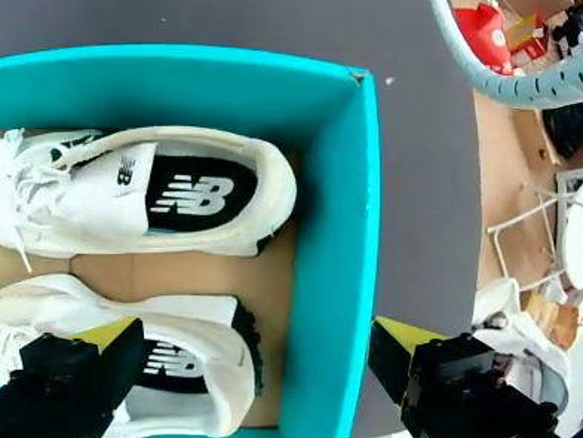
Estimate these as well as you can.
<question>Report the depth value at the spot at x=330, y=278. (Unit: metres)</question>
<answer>The distance from the camera to the spot at x=330, y=278 is 0.196 m.</answer>
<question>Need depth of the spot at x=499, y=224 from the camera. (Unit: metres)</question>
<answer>The distance from the camera to the spot at x=499, y=224 is 1.247 m.</answer>
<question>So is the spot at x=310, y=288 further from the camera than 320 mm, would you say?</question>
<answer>Nope</answer>
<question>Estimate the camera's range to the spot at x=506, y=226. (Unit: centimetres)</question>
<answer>From the lens, the spot at x=506, y=226 is about 129.4 cm away.</answer>
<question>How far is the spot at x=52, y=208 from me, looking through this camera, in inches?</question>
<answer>The distance between the lens and the spot at x=52, y=208 is 6.2 in.</answer>
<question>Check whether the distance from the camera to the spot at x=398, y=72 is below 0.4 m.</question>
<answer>Yep</answer>
